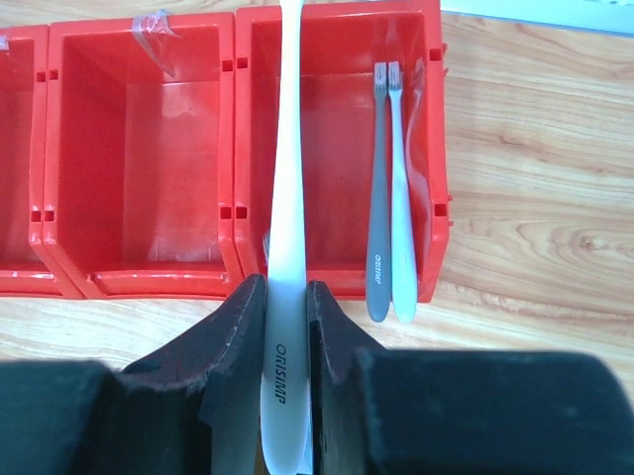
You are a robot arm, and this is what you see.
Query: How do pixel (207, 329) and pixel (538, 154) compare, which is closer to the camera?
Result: pixel (207, 329)
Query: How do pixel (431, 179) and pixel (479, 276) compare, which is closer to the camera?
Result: pixel (431, 179)
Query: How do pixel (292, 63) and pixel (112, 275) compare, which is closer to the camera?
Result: pixel (292, 63)
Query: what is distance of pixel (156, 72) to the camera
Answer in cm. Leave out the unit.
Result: 31.1
